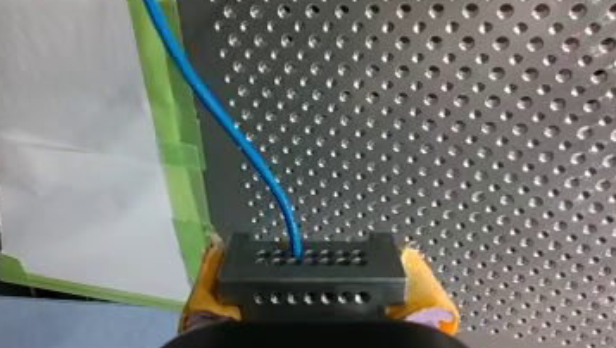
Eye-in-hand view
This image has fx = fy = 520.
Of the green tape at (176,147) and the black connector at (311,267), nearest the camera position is the black connector.
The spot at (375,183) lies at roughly 0.417 m from the camera.
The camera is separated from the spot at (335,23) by 0.351 m.
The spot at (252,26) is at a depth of 0.369 m.
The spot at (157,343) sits 0.645 m from the camera.
